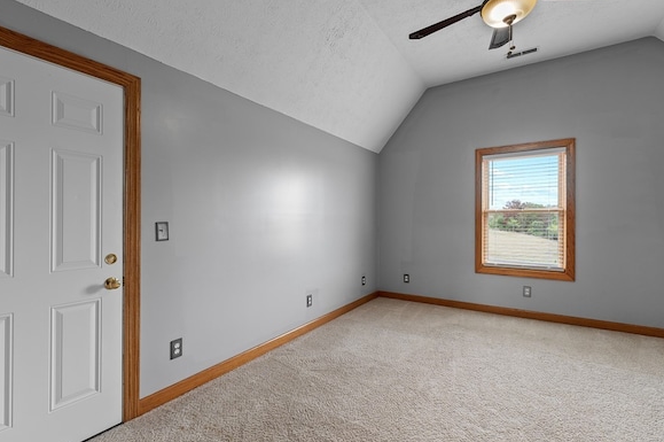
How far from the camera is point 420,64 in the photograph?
158 inches

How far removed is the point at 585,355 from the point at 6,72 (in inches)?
182

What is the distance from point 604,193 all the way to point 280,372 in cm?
398

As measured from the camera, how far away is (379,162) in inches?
202

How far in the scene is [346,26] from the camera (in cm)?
287

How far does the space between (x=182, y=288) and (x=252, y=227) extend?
2.68 ft

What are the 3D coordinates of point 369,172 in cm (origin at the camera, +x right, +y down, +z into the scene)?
(57, -74, 490)

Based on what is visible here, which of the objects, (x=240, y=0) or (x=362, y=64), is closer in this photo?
(x=240, y=0)

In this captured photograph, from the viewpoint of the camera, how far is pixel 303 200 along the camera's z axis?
3546 mm

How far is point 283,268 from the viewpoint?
10.7ft

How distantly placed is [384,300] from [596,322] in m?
2.52

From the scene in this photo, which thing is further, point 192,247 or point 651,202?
point 651,202

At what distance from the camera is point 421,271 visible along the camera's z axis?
4.78m

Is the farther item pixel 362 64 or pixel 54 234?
pixel 362 64

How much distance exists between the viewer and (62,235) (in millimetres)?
1723

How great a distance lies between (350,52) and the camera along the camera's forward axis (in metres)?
3.16

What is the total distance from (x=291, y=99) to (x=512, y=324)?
3584 millimetres

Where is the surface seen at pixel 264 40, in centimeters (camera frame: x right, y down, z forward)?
(-53, -142, 249)

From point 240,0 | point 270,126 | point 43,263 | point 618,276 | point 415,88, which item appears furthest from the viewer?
point 415,88

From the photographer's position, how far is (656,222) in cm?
349

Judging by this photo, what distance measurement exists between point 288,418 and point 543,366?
2210 mm

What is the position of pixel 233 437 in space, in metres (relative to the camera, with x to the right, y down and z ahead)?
(-0.57, 1.24, 1.85)

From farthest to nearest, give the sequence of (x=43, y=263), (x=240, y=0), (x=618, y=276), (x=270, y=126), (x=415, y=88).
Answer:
(x=415, y=88), (x=618, y=276), (x=270, y=126), (x=240, y=0), (x=43, y=263)
